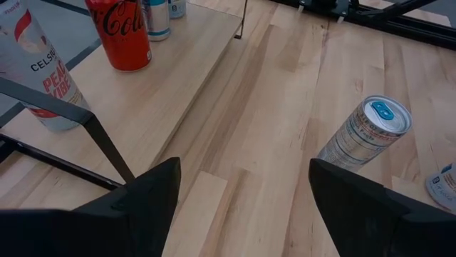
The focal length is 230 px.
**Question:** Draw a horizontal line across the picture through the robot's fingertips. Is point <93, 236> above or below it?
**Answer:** In the picture, point <93, 236> is below the robot's fingertips.

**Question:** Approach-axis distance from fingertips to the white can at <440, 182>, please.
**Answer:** 186 mm ahead.

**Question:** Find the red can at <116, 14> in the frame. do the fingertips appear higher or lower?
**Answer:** The fingertips are lower in the frame.

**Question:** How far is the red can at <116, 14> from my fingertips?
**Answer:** About 290 mm.

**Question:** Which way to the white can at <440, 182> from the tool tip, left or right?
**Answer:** Right, that's it.

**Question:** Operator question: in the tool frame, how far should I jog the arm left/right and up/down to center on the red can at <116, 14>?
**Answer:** The gripper should go 155 mm left and 95 mm up.

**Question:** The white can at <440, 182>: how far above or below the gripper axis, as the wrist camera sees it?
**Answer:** Roughly 124 mm down.

